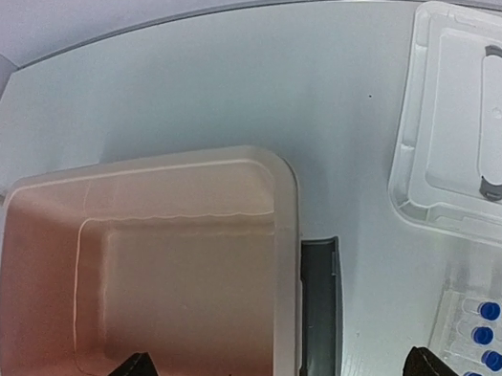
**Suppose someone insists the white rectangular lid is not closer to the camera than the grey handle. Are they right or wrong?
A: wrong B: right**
B

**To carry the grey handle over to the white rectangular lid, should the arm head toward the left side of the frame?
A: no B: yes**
A

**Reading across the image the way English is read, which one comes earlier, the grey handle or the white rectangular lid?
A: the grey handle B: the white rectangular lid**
A

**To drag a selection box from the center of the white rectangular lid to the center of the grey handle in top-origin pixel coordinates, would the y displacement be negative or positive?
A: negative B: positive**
B

